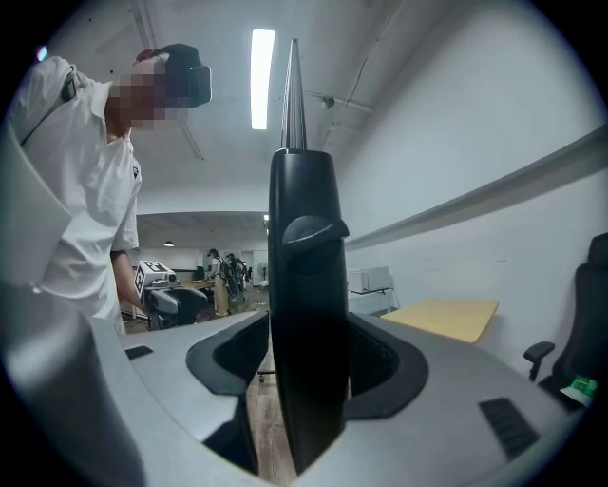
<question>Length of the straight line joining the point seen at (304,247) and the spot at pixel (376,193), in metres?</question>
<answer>2.02 m</answer>
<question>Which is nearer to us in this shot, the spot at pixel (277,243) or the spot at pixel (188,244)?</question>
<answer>the spot at pixel (277,243)</answer>
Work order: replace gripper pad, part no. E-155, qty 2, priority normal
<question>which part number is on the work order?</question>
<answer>E-155</answer>
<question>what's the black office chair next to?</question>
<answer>the white wall</answer>
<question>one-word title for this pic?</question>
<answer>Workspace</answer>
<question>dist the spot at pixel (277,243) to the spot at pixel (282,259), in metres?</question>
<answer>0.01 m</answer>
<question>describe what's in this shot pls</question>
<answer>A wrist or gripper camera view of a room with a black upright gripper part in the middle, a person in a white shirt and headset on the left, and a yellowish table and black chair on the right.</answer>
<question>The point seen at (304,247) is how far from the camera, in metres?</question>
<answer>0.08 m</answer>
